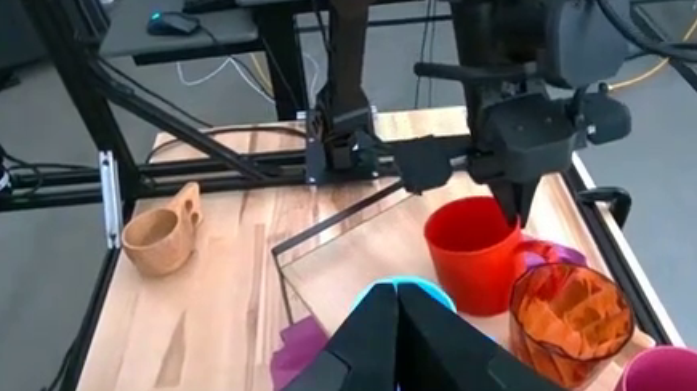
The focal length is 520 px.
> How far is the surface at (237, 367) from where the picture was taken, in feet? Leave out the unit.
2.2
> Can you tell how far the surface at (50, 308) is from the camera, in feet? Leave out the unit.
5.9
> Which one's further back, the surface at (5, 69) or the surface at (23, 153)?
surface at (5, 69)
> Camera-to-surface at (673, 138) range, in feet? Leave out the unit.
7.4
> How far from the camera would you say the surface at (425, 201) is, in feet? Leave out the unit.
2.1
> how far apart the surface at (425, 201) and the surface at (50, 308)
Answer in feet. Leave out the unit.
5.5
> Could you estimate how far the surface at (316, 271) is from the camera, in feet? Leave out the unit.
1.9
